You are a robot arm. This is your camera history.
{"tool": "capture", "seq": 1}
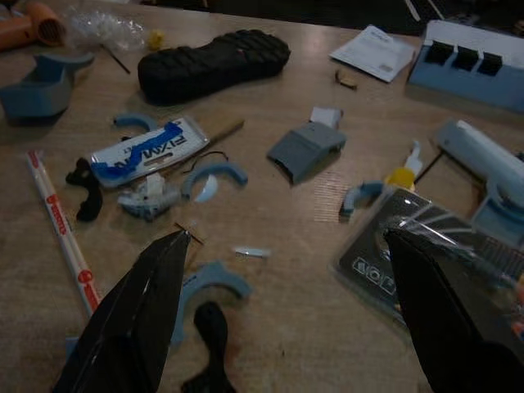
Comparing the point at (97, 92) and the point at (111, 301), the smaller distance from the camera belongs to the point at (111, 301).
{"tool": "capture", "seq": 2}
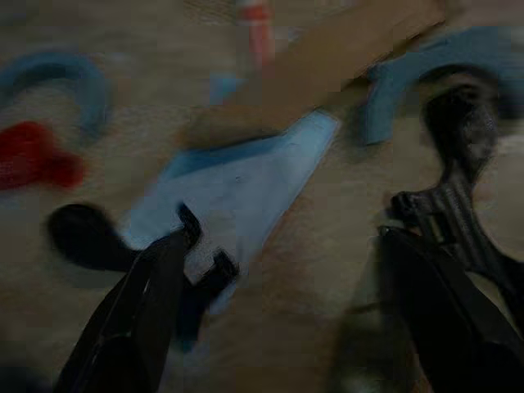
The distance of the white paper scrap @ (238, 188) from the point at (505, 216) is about 9.1 cm.
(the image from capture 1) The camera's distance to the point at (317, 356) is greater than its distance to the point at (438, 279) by 14.9 cm.
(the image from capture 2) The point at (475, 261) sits 10.4 cm from the camera.
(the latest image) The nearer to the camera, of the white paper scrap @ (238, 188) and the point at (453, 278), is the point at (453, 278).
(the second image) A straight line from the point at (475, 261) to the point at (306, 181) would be 6.0 cm long.
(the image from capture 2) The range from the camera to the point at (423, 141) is 12.3 cm.
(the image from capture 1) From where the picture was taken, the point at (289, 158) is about 33.4 cm away.
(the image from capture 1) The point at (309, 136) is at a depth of 34.3 cm.
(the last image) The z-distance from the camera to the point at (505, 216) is 11.0 cm.
